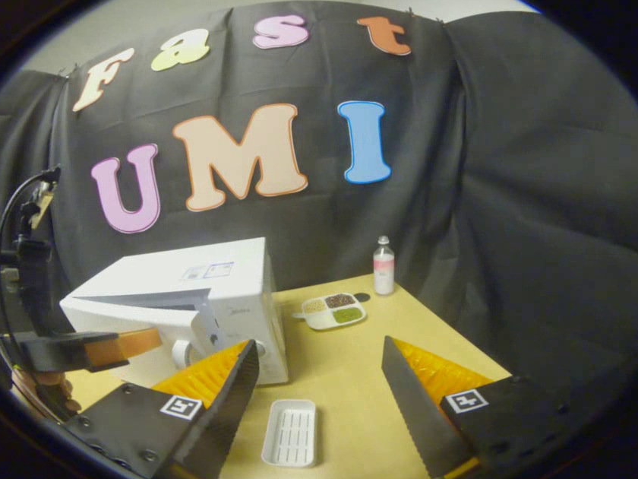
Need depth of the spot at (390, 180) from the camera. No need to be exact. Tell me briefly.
72 centimeters, roughly.

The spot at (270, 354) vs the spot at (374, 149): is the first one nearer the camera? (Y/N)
Y.

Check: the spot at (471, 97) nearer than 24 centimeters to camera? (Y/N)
N.

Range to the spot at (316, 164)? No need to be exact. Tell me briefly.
67 centimeters, roughly.

